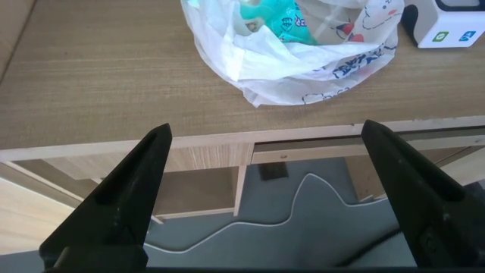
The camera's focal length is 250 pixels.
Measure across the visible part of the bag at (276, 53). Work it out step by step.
True span ≈ 27.3 cm
Edges: (199, 53), (394, 53)
Span in pixels = 394 - 199 = 195 px
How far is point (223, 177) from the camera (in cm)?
82.8
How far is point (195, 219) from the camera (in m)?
0.89
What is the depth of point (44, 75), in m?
0.31
